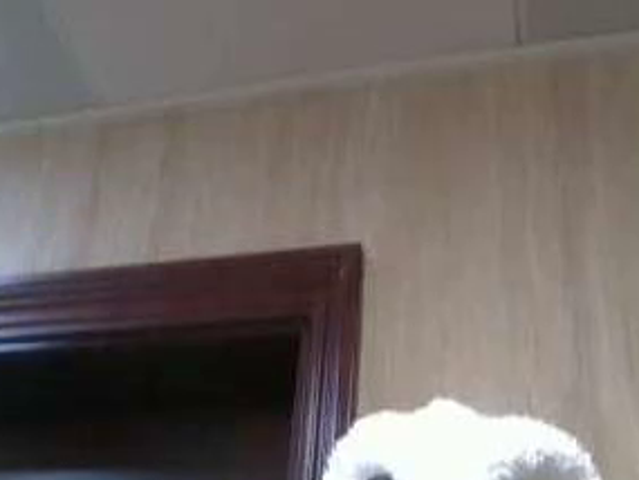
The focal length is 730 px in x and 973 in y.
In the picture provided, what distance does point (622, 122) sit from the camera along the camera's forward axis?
2.911 ft

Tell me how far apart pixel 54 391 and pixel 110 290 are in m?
0.140

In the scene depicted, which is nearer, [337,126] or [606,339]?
[606,339]

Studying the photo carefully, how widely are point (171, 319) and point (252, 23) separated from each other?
1.021 ft

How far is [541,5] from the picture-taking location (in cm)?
91.8

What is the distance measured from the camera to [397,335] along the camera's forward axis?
0.840m

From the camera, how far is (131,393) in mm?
976

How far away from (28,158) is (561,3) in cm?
78.8

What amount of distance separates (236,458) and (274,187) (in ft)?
0.887

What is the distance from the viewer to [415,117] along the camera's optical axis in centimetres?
97.2

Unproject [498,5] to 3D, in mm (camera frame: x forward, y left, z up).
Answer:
(926, -233, 228)

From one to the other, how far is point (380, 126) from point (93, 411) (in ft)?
1.587

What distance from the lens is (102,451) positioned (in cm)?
99.2

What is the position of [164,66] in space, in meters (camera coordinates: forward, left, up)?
(1.043, 0.214, 0.183)

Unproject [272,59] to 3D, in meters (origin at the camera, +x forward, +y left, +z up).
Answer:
(1.015, 0.063, 0.187)

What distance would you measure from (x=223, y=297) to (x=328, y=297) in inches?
5.23

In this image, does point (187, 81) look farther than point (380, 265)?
Yes

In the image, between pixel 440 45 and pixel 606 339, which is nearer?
pixel 606 339

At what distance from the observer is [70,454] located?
1.003 metres

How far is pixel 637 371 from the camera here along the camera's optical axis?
0.747 metres

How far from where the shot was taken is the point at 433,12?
938 millimetres
